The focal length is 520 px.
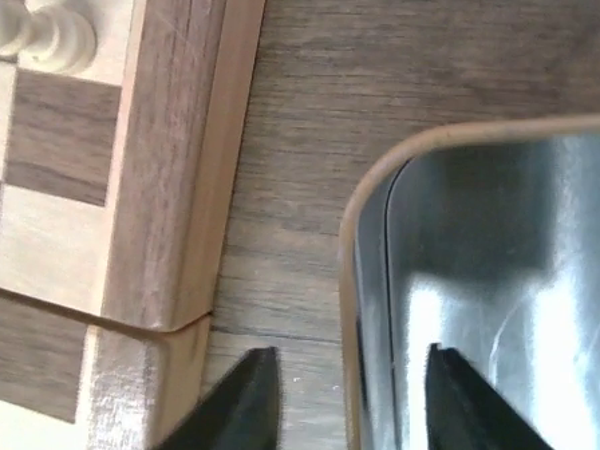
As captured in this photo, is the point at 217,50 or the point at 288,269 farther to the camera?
the point at 288,269

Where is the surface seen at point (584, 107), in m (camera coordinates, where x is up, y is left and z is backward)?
(0.028, -0.069, -0.119)

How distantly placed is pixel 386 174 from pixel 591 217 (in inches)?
2.02

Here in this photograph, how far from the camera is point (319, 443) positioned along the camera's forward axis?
0.152m

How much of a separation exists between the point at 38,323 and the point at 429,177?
0.355 feet

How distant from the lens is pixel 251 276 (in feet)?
0.496

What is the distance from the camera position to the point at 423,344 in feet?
0.452

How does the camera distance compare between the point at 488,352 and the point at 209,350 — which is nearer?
the point at 488,352

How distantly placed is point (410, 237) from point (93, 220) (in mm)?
80

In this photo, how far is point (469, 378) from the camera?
2.98 inches

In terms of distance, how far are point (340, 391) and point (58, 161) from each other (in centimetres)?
9.6

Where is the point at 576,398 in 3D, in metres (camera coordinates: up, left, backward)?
(-0.043, -0.069, -0.127)

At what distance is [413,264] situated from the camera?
0.136m

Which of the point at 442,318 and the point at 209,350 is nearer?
the point at 442,318

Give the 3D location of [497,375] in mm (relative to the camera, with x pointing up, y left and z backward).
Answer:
(-39, -51, -133)

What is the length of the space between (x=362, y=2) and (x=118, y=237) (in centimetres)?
8.6

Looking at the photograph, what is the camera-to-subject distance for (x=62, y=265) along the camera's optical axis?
0.138 m

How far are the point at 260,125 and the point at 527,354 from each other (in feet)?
0.303

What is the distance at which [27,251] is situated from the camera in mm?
140

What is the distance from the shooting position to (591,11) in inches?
4.57

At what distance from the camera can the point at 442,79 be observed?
128 mm
